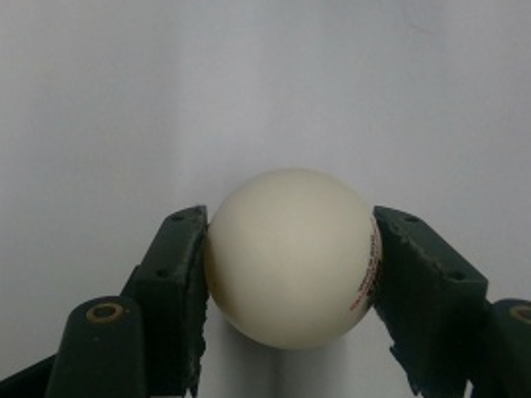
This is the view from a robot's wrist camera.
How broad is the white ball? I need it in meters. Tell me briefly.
Probably around 0.032 m.

